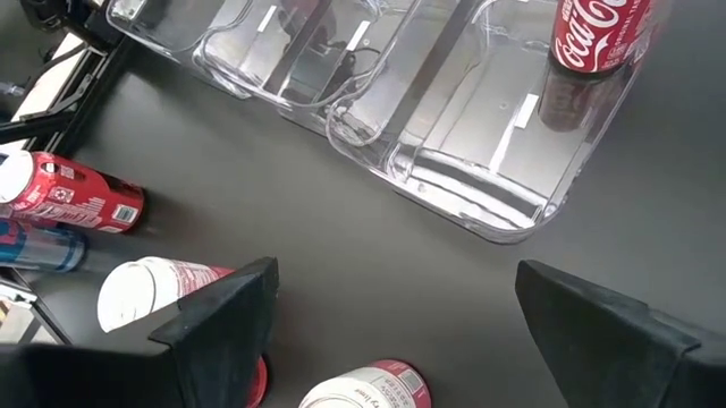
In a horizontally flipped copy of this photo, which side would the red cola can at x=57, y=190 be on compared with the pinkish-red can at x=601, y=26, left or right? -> Right
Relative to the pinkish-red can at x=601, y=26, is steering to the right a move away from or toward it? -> Toward
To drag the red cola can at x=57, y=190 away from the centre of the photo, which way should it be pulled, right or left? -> Left
